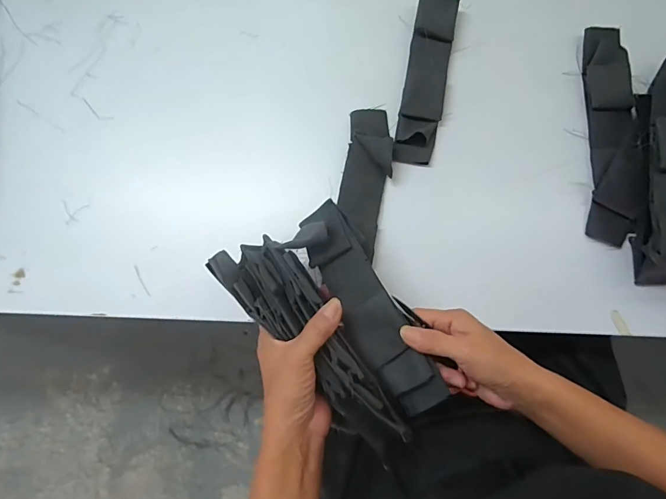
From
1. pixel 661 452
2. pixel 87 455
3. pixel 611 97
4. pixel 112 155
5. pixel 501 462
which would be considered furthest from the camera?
pixel 87 455

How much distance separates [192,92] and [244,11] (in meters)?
0.118

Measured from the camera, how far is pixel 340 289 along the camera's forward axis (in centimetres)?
37.0

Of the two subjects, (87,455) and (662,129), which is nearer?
(662,129)

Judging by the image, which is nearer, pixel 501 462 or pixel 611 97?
pixel 501 462

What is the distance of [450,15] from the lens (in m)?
0.443

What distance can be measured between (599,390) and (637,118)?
31.4 centimetres

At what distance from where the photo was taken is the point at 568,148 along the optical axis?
424 millimetres

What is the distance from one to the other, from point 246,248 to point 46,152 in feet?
0.975

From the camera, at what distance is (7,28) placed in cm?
51.8

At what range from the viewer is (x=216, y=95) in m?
0.493

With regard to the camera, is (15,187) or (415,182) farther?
(15,187)

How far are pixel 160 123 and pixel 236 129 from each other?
8.5cm

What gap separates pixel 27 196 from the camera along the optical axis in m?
0.483

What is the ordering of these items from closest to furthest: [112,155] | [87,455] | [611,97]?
[611,97], [112,155], [87,455]

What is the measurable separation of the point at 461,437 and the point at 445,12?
456 mm

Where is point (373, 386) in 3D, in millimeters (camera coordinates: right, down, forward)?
(35, 113, 342)

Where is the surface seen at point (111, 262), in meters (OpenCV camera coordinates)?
(-0.234, 0.012, 0.463)

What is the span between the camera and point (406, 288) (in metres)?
0.429

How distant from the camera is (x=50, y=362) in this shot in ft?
4.194

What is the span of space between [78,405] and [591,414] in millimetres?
1374

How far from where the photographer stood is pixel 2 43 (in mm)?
515

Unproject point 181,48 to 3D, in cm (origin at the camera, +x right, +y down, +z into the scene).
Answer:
(-18.0, -24.2, 49.4)
